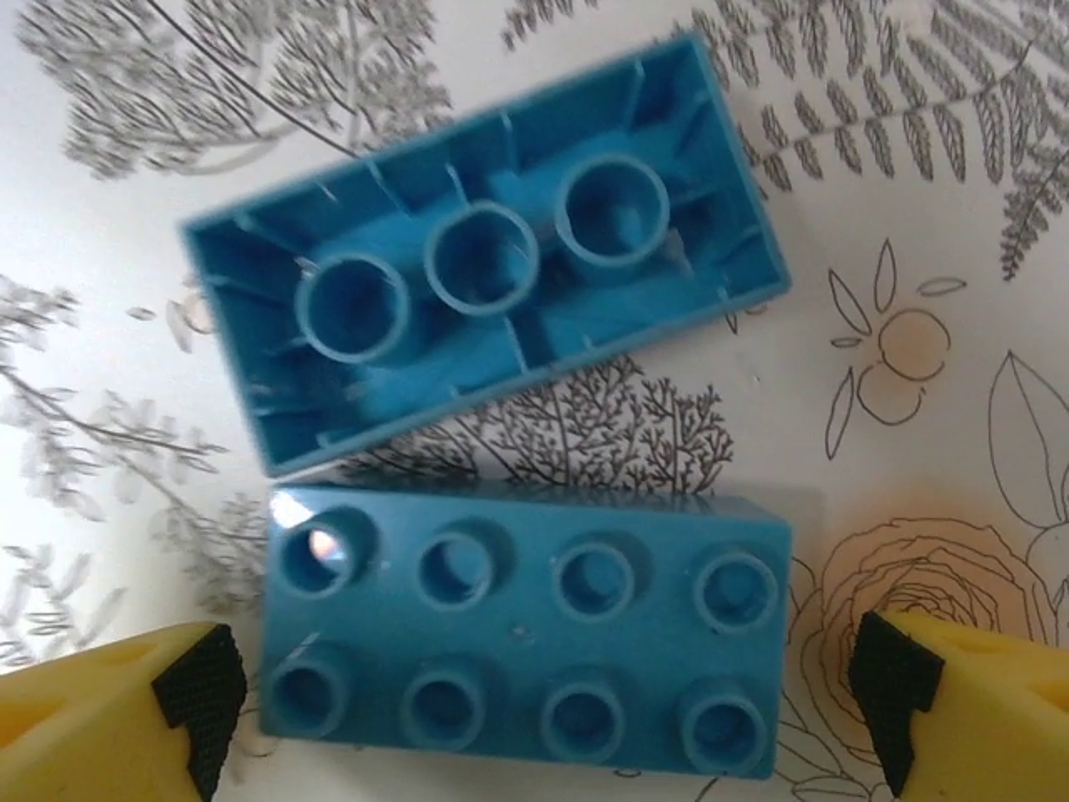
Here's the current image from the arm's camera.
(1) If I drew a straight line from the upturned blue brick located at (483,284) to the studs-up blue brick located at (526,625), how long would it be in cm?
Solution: about 4.5 cm
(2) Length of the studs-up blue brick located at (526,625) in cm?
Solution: about 6.3 cm
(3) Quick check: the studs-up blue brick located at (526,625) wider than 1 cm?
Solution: yes
